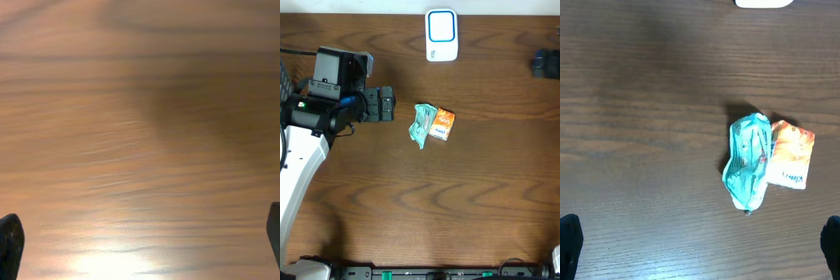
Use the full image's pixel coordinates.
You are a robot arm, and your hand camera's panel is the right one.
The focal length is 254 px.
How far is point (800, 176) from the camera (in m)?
0.300
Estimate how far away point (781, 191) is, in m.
0.326
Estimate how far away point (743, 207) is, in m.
0.289
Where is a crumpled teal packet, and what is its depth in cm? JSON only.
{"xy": [746, 162], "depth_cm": 29.1}
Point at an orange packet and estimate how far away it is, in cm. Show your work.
Pixel: (791, 154)
Edges: (782, 185), (794, 126)
Apparent span = sqrt((794 - 782)^2 + (185 - 126)^2) = 60 px
Real span ≈ 7.2 cm
Distance from the camera = focal length * real span / apparent span = 254 * 7.2 / 60 = 30.5 cm
